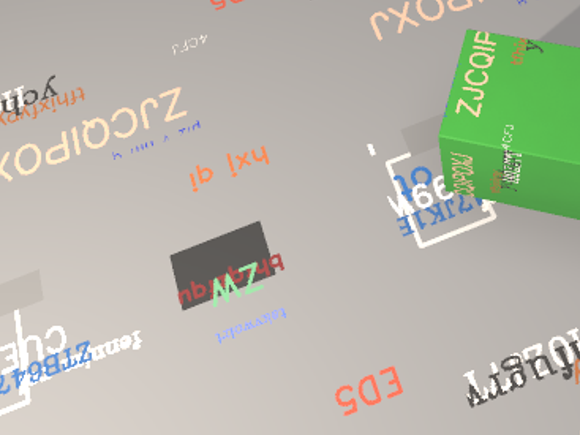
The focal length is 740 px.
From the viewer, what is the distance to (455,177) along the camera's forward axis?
40.8 centimetres

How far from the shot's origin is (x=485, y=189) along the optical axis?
409 millimetres

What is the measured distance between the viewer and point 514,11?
0.461m

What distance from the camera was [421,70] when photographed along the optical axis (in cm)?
46.3
